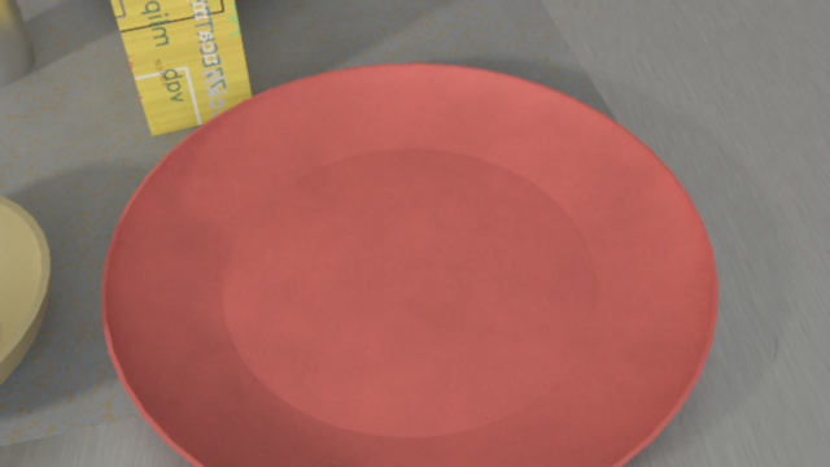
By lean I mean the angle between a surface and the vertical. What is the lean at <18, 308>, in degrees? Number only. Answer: 50
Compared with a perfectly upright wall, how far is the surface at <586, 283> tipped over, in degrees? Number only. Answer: 90
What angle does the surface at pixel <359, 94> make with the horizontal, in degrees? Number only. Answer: 28
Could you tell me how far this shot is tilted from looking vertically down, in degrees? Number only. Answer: 43
